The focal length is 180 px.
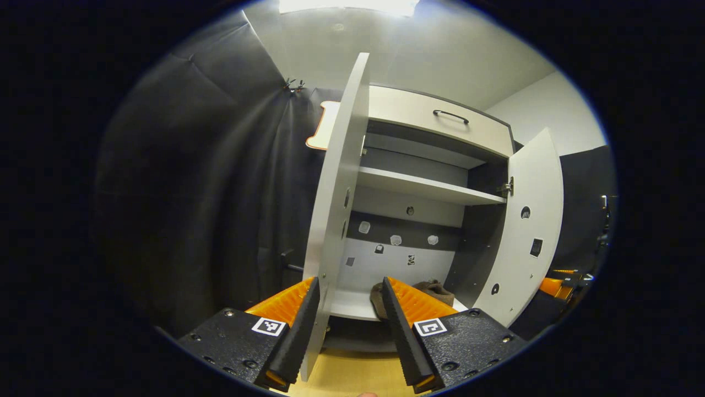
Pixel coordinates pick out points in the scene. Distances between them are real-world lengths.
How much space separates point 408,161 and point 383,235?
1.158ft

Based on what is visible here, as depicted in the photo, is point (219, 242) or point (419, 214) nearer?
point (219, 242)

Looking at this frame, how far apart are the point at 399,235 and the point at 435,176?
32.0 cm

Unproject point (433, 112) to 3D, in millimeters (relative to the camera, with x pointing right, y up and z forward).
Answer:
(227, 288, 400)

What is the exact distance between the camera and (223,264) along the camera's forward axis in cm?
48.3

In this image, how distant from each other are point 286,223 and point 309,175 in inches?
11.04

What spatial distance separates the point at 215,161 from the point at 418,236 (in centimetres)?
80.4

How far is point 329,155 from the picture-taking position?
0.526 feet

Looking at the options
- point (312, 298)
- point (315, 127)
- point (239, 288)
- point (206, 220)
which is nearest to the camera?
point (312, 298)

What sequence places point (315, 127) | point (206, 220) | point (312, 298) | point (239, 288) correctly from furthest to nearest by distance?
point (315, 127), point (239, 288), point (206, 220), point (312, 298)

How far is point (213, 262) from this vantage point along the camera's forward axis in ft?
1.421

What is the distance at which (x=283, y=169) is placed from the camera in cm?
78.2

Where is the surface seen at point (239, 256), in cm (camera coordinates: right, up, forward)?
(-46.6, -25.0, 58.4)

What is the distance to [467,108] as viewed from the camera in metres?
0.406

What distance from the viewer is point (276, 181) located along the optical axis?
2.537 feet

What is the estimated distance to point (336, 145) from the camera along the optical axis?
0.160 meters

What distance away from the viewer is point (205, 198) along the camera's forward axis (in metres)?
0.397

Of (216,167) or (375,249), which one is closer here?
(216,167)

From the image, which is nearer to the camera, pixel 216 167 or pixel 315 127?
pixel 216 167

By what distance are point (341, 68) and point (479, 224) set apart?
1.228 meters

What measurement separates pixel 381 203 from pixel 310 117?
0.595m

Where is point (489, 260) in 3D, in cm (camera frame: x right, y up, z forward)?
(45.5, -22.0, 42.9)

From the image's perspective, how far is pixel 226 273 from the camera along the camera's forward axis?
0.493 meters
